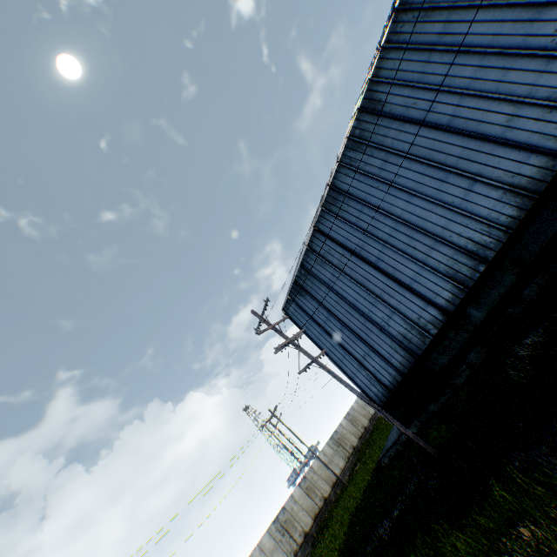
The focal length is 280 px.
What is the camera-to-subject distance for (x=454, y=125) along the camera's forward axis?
12.3 meters

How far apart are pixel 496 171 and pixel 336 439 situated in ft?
106

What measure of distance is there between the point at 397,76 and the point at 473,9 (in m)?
3.37

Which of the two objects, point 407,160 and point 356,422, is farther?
point 356,422

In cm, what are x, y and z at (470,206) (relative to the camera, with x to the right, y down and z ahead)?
(838, -313, 1216)

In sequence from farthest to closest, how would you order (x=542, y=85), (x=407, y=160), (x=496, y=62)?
(x=407, y=160), (x=496, y=62), (x=542, y=85)

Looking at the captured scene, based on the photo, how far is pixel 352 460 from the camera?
31.5 metres

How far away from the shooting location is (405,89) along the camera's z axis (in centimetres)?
1366

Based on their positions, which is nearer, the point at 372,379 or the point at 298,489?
the point at 372,379

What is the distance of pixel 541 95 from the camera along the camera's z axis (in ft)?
33.3

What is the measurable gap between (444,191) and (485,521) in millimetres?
12038

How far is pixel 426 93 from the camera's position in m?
13.0

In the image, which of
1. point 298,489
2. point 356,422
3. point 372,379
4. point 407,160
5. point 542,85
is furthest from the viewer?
point 356,422

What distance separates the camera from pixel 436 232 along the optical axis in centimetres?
1328

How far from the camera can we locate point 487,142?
1147cm

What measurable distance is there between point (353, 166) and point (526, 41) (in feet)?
26.0

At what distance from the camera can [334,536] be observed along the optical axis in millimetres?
15969

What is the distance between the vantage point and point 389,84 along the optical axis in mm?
14203

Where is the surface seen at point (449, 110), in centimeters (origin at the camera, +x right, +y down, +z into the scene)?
(759, -744, 1237)

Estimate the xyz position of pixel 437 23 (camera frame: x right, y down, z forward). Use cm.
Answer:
(705, -1134, 1236)

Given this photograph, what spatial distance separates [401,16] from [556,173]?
407 inches

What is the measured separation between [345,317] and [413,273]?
5.14 metres

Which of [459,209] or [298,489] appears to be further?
[298,489]
